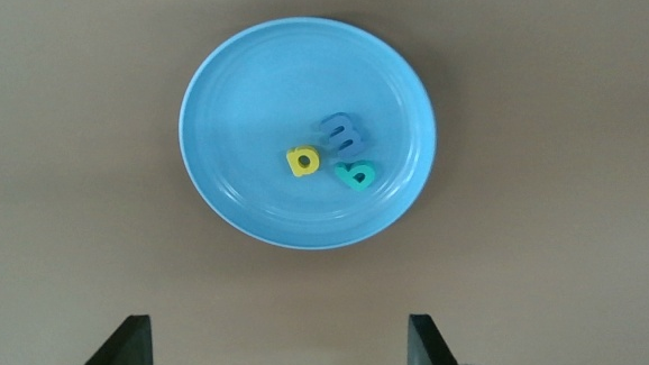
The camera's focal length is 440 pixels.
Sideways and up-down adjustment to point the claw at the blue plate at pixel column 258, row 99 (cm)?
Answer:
left 2.9 centimeters; up 9.4 centimeters
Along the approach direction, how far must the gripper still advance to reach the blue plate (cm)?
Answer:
18.3 centimeters
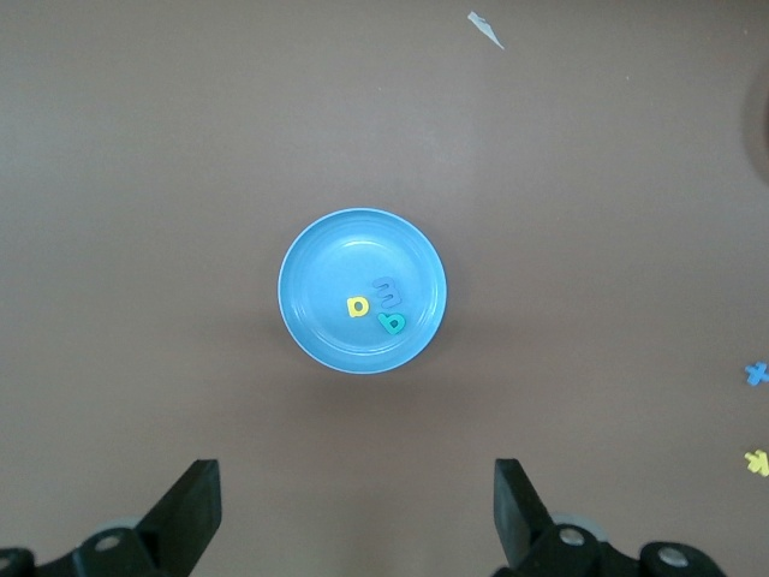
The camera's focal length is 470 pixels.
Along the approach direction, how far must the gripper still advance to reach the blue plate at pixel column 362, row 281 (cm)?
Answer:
40.4 centimeters
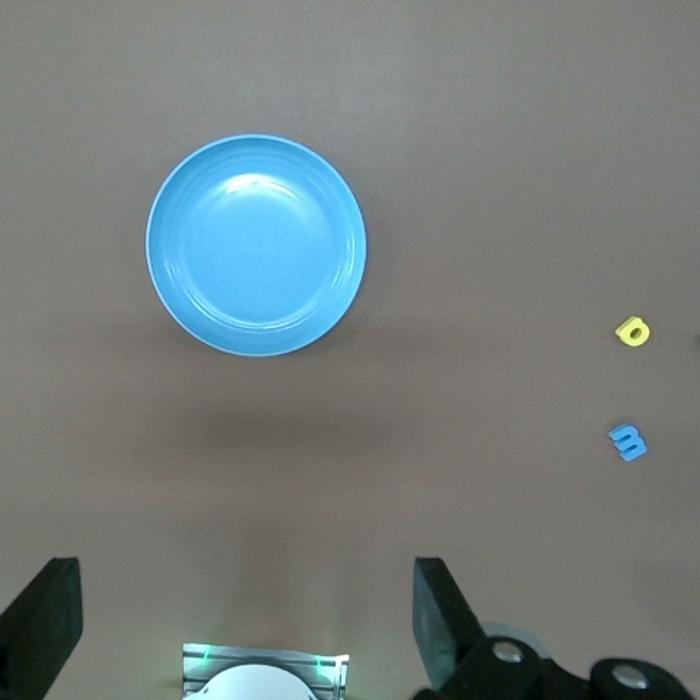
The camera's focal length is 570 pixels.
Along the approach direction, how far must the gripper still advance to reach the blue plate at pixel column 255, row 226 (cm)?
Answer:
36.9 centimeters
